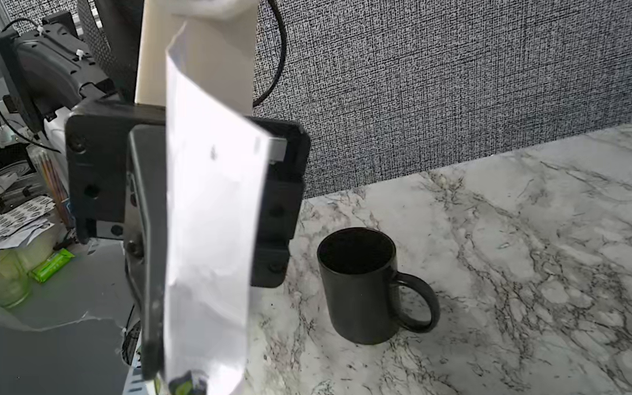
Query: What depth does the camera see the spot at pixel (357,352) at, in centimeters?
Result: Approx. 48.4 cm.
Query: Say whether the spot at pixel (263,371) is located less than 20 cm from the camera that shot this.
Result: No.
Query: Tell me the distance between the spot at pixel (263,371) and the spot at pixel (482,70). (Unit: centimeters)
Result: Approx. 62.6 cm.
